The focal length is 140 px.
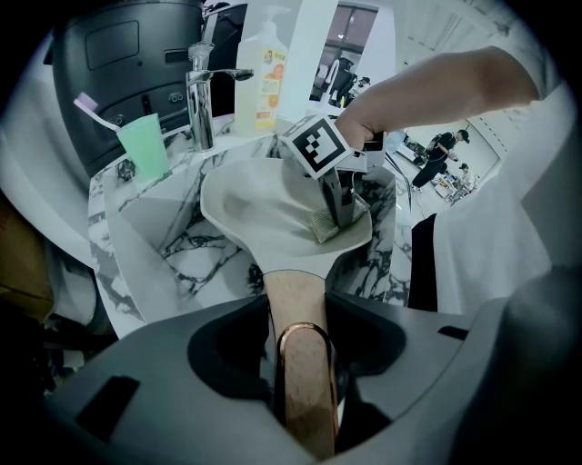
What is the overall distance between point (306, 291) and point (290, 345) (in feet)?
0.149

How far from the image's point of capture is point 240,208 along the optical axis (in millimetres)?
296

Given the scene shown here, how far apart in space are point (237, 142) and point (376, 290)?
0.361m

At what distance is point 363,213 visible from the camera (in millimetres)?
252

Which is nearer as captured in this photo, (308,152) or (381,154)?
(308,152)

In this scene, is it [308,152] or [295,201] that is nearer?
[308,152]

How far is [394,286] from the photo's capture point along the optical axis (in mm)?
101

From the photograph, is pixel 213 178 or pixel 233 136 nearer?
pixel 213 178

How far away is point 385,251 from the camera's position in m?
0.138

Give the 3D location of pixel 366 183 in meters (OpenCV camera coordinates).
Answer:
(0.182, -0.116, 0.301)

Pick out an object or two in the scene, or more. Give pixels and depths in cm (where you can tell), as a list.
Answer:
- scrubber (323, 225): 29.3 cm
- soap bottle (260, 68)
- green cup (144, 148)
- chrome faucet (200, 92)

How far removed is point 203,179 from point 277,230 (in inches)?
7.33

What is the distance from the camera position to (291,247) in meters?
0.277

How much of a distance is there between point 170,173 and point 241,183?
148 mm

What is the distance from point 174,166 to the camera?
0.189 metres

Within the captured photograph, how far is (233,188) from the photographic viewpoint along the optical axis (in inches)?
10.98

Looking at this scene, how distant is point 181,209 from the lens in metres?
0.228

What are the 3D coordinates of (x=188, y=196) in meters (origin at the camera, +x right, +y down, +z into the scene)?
(-0.201, -0.066, 0.227)
